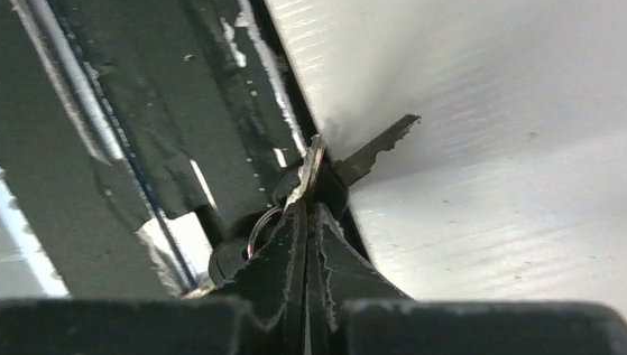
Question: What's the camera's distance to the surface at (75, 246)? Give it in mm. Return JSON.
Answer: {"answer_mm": 183}

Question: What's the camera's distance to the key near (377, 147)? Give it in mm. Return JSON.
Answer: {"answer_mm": 149}

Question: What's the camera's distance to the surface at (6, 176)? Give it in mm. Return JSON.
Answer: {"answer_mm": 178}

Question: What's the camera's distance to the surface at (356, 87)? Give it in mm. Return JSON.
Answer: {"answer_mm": 144}

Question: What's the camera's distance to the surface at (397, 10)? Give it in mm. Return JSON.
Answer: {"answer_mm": 134}

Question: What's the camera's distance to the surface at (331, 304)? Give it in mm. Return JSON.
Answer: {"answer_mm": 75}

